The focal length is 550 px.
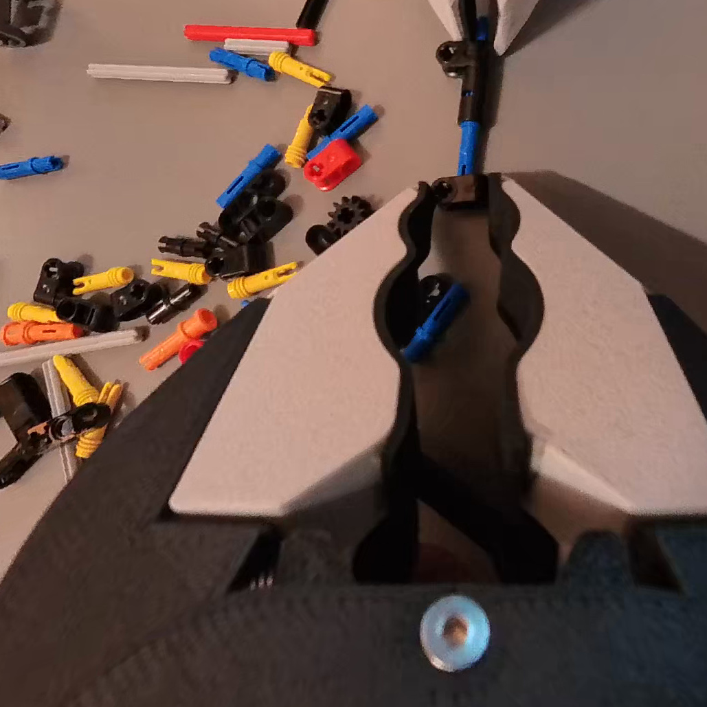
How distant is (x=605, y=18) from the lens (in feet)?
0.430

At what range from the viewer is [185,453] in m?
0.078

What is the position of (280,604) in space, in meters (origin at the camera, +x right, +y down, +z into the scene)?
(-0.006, 0.022, 0.059)

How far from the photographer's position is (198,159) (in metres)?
0.181

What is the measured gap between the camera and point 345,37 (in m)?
0.163

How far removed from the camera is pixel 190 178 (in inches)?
7.17

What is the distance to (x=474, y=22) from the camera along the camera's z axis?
0.136 meters

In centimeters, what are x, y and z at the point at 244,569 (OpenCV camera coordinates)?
(-1.0, 2.1, 6.7)

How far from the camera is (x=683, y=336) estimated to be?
0.259 ft

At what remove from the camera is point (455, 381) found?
14.6 centimetres

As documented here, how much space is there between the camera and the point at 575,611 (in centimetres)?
5.3
